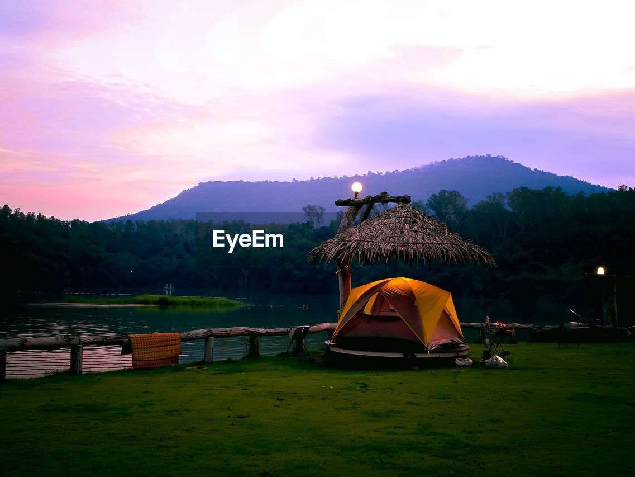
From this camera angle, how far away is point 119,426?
23.7 feet

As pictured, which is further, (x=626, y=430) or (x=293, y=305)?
(x=293, y=305)

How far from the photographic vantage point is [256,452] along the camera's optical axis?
609 cm

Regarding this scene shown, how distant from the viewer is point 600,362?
13680mm

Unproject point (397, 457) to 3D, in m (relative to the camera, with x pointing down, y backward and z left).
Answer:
(2.43, -5.97, -0.89)

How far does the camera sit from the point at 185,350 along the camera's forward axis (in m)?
23.4

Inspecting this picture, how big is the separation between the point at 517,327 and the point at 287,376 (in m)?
11.0

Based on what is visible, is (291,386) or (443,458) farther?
(291,386)

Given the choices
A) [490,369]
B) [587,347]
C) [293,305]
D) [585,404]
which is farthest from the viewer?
[293,305]

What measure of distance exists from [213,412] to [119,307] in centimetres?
4791

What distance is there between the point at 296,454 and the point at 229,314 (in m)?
42.1

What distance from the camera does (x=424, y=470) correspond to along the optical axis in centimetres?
555

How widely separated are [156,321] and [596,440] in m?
35.4

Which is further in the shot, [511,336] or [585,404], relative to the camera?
[511,336]

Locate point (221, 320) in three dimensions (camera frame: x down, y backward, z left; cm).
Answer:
(622, -4053, 732)

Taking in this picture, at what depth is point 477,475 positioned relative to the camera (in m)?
5.40

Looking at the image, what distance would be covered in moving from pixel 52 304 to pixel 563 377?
53.6 metres

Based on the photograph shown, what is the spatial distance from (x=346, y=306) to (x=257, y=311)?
38.1 metres

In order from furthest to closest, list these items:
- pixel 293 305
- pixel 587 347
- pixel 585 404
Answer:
1. pixel 293 305
2. pixel 587 347
3. pixel 585 404

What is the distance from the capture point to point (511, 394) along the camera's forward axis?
9.52m

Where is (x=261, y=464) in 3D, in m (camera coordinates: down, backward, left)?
(2.40, -5.66, 0.60)

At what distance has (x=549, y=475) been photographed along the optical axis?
17.7ft

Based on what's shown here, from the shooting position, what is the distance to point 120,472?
534 cm
